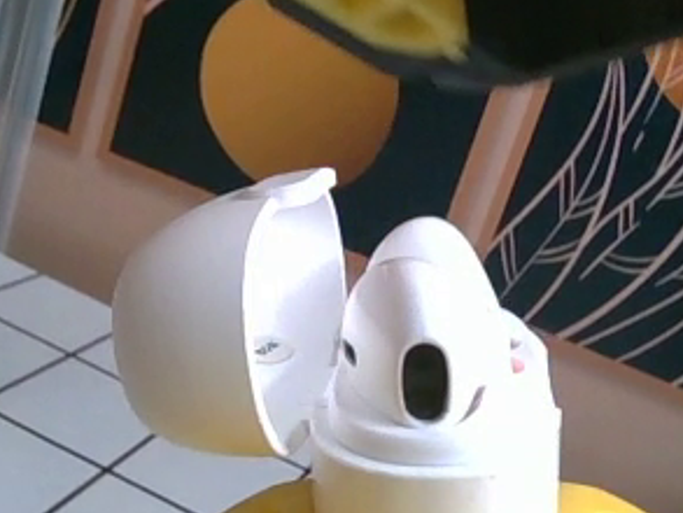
Q: If I'm looking through this camera, how far away is the white earbud near [425, 334]? (in millimeters) Format: JSON
A: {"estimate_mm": 71}
Q: Report the depth value at the surface at [555, 271]. (in millimeters) Format: JSON
A: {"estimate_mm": 733}
Q: Please determine how far apart the surface at [89, 497] and the white earbud near [425, 334] are. (in millimeters) Format: JSON
A: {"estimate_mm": 532}
